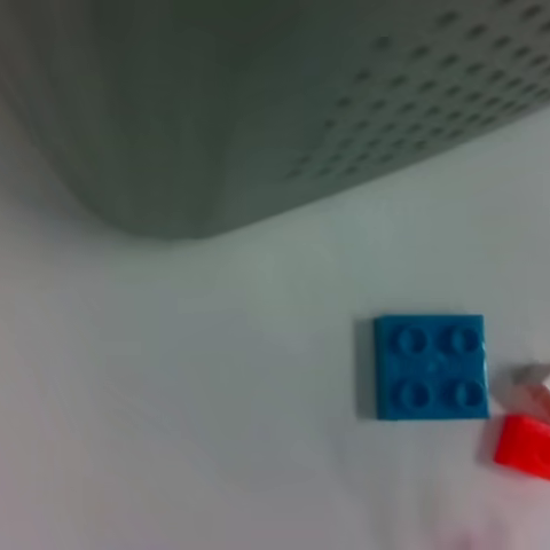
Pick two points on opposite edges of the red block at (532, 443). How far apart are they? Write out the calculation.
True size ≈ 1.5 cm
Endpoints: (524, 471), (539, 422)
Apparent size = sqrt((539 - 524)^2 + (471 - 422)^2) = 51 px
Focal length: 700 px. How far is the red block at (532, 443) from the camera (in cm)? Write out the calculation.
Depth = focal length * true size / apparent size = 700 * 1.5 / 51 = 20.6 cm
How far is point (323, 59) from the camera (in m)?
0.097
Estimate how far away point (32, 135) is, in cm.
20.8
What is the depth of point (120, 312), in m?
0.204
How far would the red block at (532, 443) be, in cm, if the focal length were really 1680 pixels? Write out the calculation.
Depth = focal length * true size / apparent size = 1680 * 1.5 / 51 = 49.4 cm
